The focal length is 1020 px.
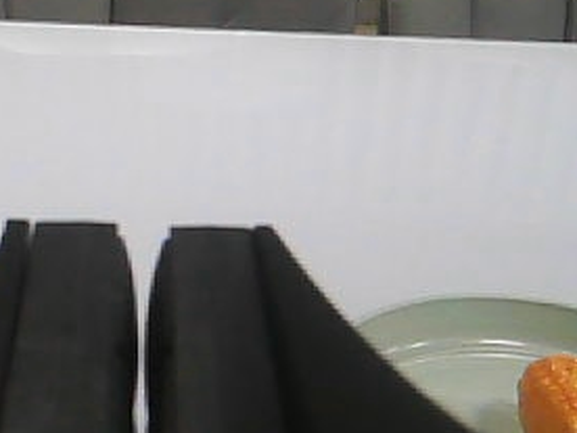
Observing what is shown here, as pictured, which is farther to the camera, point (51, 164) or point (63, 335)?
point (51, 164)

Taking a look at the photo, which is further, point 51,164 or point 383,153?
point 383,153

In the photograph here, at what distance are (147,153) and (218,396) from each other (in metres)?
0.55

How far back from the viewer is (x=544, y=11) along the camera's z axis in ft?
4.03

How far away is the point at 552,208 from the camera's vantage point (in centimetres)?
63.0

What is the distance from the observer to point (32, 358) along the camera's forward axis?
89 mm

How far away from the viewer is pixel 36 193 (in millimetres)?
575

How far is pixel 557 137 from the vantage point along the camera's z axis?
2.400 feet

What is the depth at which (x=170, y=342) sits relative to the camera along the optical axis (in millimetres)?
98

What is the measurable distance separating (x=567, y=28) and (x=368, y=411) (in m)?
1.23

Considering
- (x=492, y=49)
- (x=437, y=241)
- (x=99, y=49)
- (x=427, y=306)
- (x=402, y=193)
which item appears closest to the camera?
(x=427, y=306)

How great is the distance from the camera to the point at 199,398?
0.300 feet

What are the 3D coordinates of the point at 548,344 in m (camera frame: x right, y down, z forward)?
(0.109, 0.052, 0.474)

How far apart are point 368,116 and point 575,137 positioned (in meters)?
0.14

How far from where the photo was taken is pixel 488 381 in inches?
17.88

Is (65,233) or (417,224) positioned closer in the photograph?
(65,233)

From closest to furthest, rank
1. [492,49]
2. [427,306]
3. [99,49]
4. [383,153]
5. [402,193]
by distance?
1. [427,306]
2. [402,193]
3. [383,153]
4. [99,49]
5. [492,49]

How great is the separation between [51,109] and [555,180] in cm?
32.5

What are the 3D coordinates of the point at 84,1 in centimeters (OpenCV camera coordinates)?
(-22.6, -23.9, 111.7)

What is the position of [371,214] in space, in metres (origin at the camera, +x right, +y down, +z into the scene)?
(0.046, -0.002, 0.596)

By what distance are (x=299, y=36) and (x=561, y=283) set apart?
1.296 feet

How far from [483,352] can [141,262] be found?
16.7 centimetres

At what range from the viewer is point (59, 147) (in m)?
0.63
